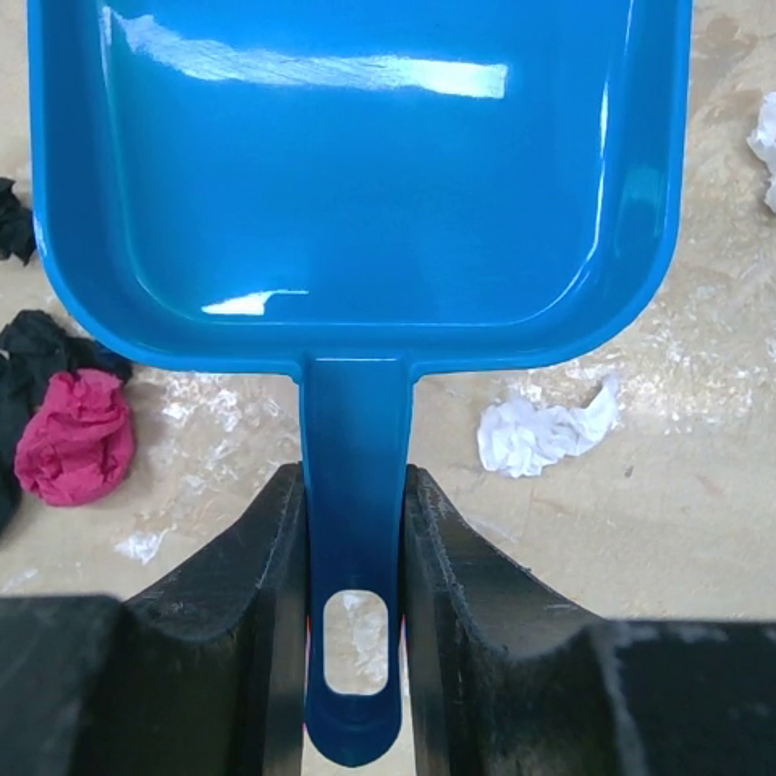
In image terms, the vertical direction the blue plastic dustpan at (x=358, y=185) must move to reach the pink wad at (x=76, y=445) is down.
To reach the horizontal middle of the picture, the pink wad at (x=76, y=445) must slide right.
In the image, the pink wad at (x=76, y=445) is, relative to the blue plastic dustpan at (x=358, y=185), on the left.
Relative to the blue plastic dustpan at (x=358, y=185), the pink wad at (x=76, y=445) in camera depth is farther.
